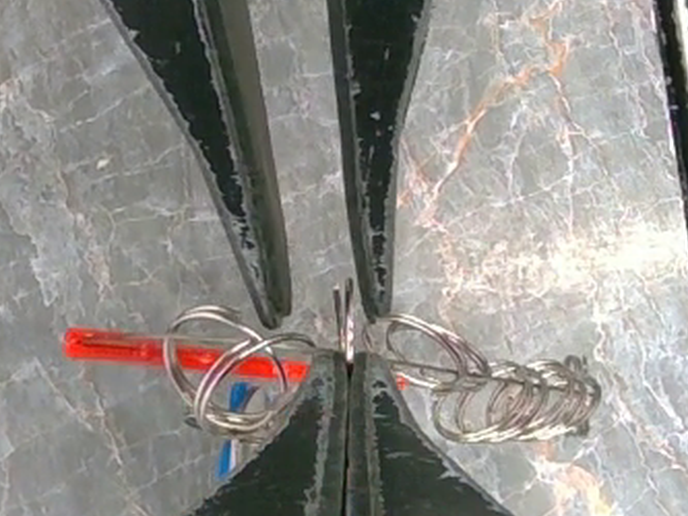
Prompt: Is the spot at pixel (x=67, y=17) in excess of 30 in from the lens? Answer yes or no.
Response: No

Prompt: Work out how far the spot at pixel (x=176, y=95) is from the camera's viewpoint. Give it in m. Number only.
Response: 0.125

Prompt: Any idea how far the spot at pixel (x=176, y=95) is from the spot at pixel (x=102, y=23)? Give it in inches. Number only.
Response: 10.6

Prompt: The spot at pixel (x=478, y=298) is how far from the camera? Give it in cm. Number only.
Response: 33.6

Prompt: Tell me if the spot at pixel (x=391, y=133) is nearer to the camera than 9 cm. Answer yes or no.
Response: No

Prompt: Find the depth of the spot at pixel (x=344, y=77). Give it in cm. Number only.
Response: 12.5

